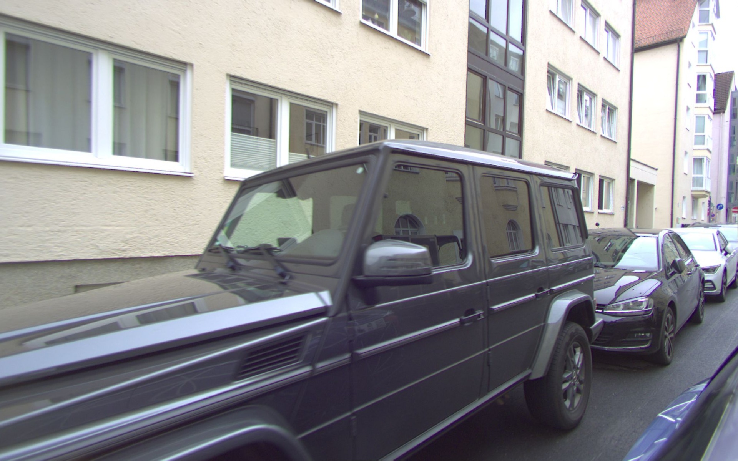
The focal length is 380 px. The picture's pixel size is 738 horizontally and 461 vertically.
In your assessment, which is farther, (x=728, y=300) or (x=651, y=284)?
(x=728, y=300)

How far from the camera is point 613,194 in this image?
15.3 metres

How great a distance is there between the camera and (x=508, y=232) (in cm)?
278

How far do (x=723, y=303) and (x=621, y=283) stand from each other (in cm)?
523

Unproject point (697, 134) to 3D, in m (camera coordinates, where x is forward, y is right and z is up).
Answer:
(25.88, 22.65, 6.01)

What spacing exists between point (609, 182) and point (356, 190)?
15729mm

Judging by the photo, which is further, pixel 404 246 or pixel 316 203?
pixel 316 203

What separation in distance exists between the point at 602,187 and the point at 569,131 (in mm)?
3775

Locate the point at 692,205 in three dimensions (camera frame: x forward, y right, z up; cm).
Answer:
(2528, 2175, 132)

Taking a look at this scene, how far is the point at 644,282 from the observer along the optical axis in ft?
13.8

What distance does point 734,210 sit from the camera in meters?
39.4

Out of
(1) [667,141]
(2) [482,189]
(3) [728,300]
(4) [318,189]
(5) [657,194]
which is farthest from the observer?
(1) [667,141]

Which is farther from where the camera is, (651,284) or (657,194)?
(657,194)

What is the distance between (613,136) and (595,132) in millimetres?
1906

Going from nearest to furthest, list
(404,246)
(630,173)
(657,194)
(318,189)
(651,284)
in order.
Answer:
(404,246), (318,189), (651,284), (630,173), (657,194)

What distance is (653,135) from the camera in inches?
944

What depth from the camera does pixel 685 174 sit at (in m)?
23.8

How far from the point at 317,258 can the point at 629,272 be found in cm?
375

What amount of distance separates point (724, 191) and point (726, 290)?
127ft

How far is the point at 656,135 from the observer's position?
23865 mm

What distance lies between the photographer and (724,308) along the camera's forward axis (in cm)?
683

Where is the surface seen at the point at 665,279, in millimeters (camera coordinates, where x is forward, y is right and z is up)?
(4410, 3485, -593)

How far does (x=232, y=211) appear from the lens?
8.90ft
